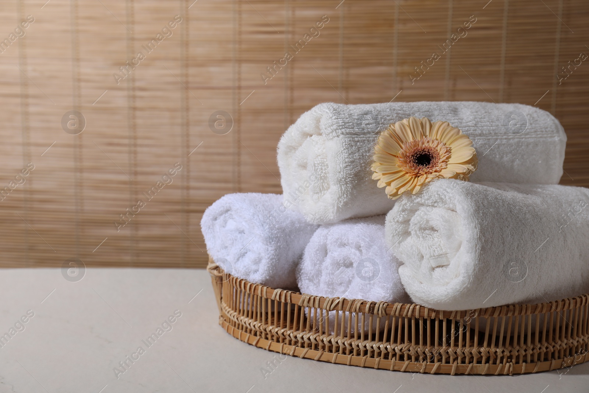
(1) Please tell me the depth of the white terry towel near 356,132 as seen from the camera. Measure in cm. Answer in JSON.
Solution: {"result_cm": 70.2}
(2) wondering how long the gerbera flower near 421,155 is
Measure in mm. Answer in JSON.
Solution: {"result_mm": 92}
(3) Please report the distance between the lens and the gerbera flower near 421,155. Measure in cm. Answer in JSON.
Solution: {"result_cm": 68.8}
